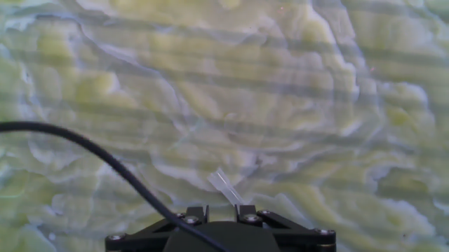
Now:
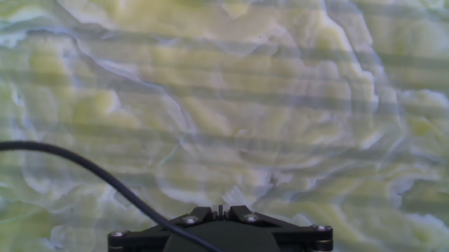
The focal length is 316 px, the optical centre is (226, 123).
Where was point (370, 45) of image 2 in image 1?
[353, 39]
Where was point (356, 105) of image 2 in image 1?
[338, 94]
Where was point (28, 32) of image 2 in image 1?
[37, 16]
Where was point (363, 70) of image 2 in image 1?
[345, 62]
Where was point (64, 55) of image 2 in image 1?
[70, 39]
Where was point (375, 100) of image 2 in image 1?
[356, 90]
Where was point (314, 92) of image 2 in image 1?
[299, 81]
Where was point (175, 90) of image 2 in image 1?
[170, 75]
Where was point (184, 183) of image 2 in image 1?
[176, 161]
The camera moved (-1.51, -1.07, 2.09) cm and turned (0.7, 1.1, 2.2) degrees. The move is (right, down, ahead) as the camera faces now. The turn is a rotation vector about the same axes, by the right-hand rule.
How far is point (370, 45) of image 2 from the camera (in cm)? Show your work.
In image 1: (353, 39)
Lens distortion: small
With the camera's turn undone = (353, 39) rotated by (-0.7, -1.1, -2.2) degrees = (342, 39)
Shift in x = 342 - 370 = -28 px
Pixels from centre = 342 - 226 = 116 px
Depth = (focal length * move right - pixels from centre * move ahead) / shift = (316 * (-1.51) - 116 * 2.09) / (-28) = (-477.16 - 242.44) / (-28) = -719.6 / (-28) = 25.7 cm
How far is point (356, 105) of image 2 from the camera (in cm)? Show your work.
In image 1: (338, 94)
Lens distortion: small
With the camera's turn undone = (338, 94) rotated by (-0.7, -1.1, -2.2) degrees = (330, 94)
Shift in x = 330 - 356 = -26 px
Pixels from centre = 330 - 226 = 104 px
Depth = (focal length * move right - pixels from centre * move ahead) / shift = (316 * (-1.51) - 104 * 2.09) / (-26) = (-477.16 - 217.36) / (-26) = -694.52 / (-26) = 26.7 cm
